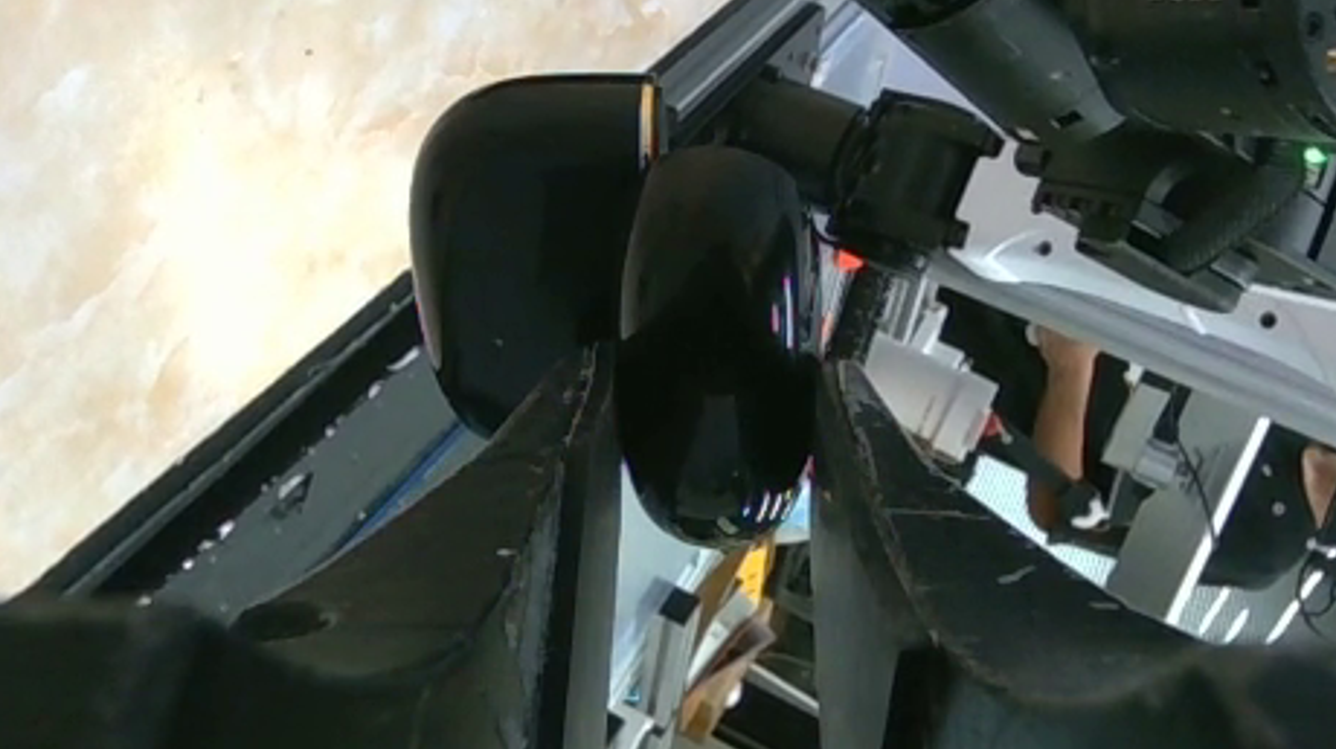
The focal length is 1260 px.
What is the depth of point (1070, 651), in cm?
7.2
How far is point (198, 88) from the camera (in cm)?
29.8
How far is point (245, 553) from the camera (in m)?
0.399
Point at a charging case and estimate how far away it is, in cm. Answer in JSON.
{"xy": [721, 300], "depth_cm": 12.8}
